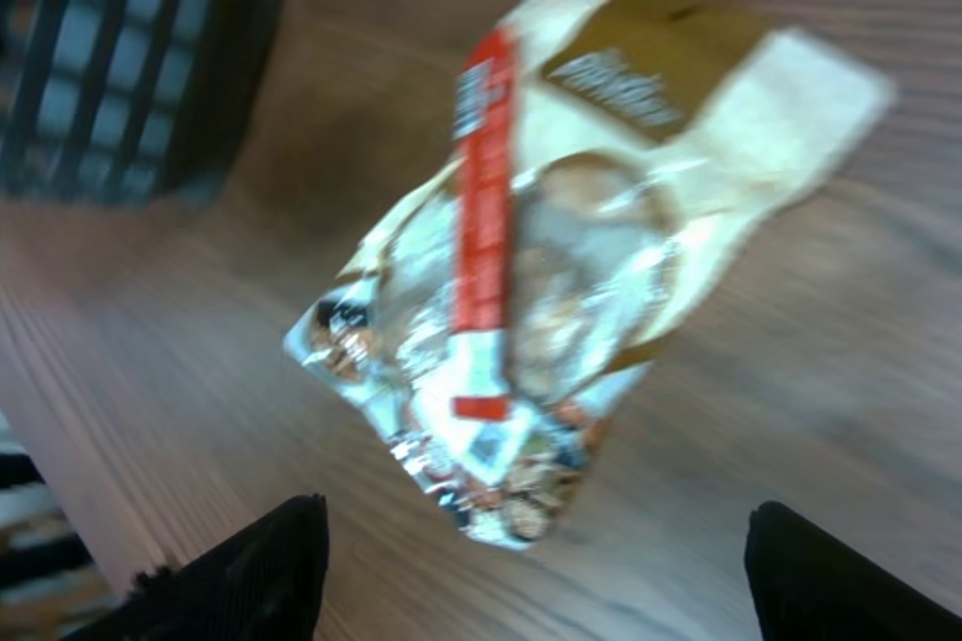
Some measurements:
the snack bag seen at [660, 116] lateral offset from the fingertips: right: 4 centimeters
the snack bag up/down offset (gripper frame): up: 5 centimeters
